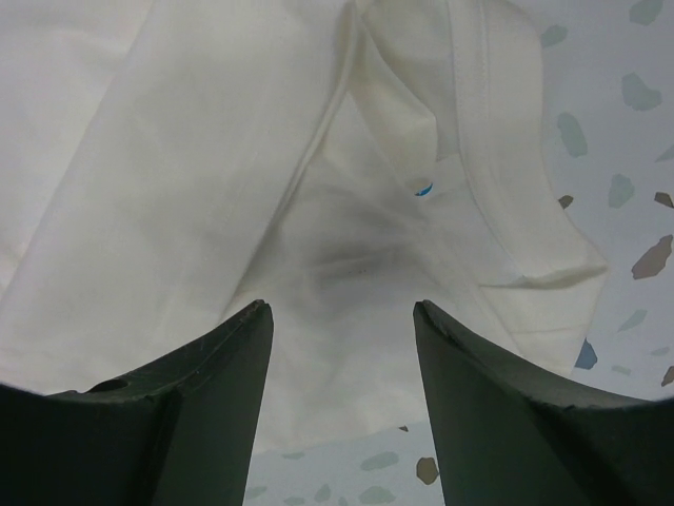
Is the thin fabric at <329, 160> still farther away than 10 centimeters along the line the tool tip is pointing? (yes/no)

No

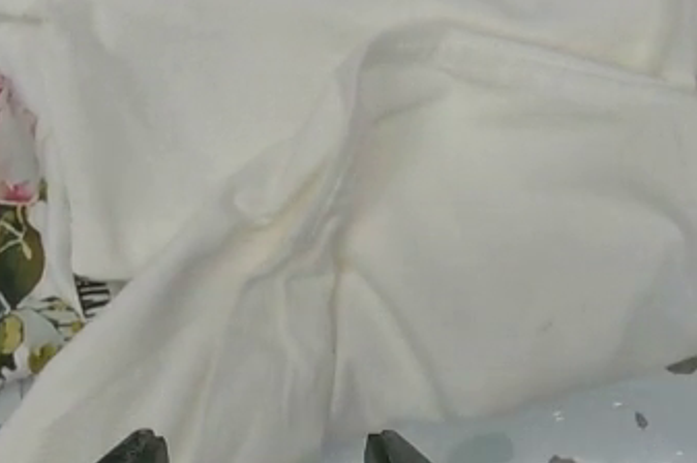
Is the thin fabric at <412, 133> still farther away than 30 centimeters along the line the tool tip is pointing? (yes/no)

No

